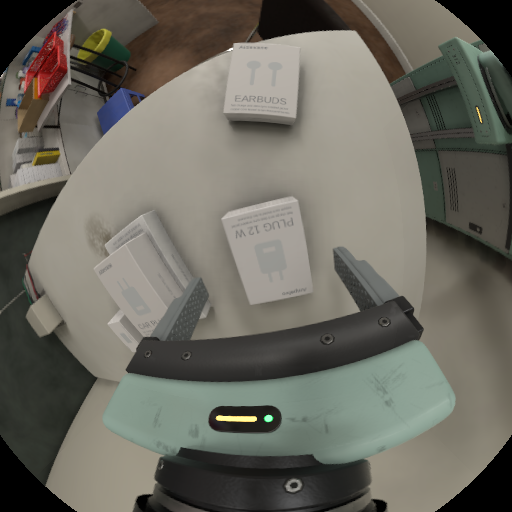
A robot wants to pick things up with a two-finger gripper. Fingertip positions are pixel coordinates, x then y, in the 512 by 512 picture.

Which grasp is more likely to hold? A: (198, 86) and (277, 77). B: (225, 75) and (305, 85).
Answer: B

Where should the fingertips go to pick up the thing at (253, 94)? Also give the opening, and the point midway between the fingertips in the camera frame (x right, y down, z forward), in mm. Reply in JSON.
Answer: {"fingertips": [[220, 83], [307, 89]], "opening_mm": 88, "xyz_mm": [8, -173, 133]}

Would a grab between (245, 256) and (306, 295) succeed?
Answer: No

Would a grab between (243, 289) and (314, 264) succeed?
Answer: Yes

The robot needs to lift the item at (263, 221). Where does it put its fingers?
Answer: [[231, 257], [311, 240]]

